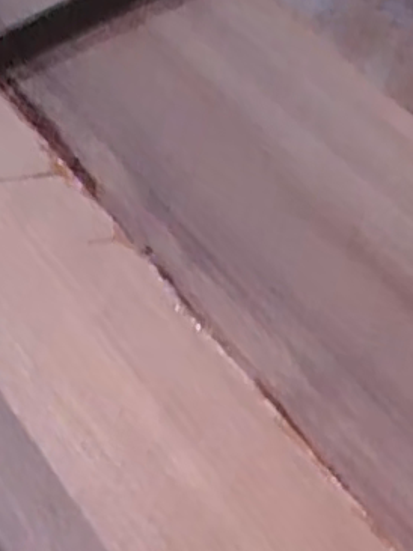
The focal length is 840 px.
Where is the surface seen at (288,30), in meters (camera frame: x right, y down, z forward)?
(0.057, -0.170, 0.591)

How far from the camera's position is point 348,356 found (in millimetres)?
459

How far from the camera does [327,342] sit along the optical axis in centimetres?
46.2

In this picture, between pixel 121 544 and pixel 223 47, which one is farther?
pixel 223 47

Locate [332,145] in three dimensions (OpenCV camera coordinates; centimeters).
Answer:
(7.9, -8.2, 53.8)

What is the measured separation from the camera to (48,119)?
21.43 inches

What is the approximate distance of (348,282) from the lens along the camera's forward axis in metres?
0.487

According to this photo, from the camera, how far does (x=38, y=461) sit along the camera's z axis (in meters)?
0.427

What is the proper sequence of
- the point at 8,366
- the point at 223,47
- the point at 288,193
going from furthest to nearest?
the point at 223,47, the point at 288,193, the point at 8,366

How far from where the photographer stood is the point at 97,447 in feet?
1.413

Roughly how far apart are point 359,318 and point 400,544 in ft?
0.414

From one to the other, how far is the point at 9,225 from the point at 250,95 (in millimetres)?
181

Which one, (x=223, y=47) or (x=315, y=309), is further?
(x=223, y=47)

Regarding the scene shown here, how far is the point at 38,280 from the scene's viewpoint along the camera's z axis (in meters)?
0.484

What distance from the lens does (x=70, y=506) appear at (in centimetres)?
41.4

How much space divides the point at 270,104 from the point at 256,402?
21.3 centimetres

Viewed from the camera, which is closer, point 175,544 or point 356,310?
point 175,544

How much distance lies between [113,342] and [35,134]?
15.9 cm

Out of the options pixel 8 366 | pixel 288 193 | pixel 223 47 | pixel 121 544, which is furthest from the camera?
pixel 223 47

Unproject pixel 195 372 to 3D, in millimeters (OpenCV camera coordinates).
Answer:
(-6, 52, 453)

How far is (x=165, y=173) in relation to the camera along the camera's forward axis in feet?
1.723

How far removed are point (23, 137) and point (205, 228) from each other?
135 mm

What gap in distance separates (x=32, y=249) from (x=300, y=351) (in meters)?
0.169
